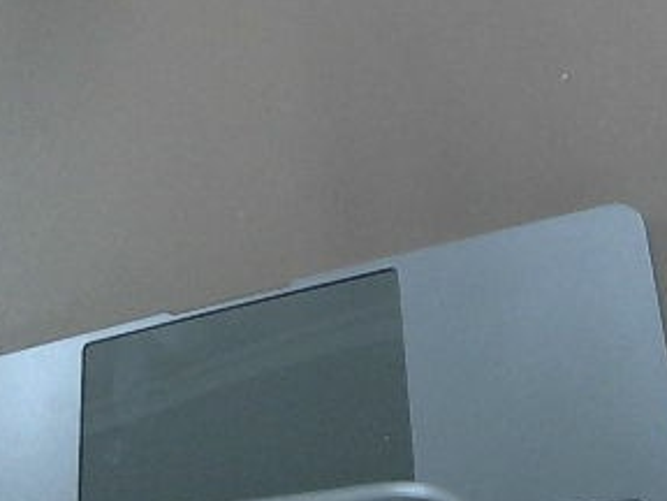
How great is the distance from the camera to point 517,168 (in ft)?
1.195

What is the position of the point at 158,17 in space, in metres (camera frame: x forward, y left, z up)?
(0.472, 0.076, 0.102)

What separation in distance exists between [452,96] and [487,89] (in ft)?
0.044

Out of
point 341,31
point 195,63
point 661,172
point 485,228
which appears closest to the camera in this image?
point 661,172

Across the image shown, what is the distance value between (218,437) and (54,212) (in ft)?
0.469

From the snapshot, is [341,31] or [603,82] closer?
[603,82]

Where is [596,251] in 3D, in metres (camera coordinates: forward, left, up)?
(0.333, -0.083, 0.000)

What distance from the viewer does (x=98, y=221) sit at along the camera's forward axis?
45.3 centimetres

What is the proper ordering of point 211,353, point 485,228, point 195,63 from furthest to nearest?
1. point 195,63
2. point 211,353
3. point 485,228

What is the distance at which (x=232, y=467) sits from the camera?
374 mm

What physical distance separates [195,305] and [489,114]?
13.2 centimetres

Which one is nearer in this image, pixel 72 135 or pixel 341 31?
pixel 341 31

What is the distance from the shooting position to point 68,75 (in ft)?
1.604

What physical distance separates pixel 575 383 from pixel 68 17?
30.3 centimetres

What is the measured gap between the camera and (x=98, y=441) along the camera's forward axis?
408 millimetres

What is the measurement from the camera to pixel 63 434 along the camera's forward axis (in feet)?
1.370

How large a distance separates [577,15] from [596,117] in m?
0.041

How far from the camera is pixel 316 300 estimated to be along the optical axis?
37.9 centimetres

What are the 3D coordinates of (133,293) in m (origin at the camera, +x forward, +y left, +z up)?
(0.430, 0.079, -0.017)

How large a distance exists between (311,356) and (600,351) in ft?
0.336

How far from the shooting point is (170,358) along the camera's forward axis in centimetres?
40.4

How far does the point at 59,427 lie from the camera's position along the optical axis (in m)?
0.420

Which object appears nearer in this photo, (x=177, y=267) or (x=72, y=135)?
(x=177, y=267)
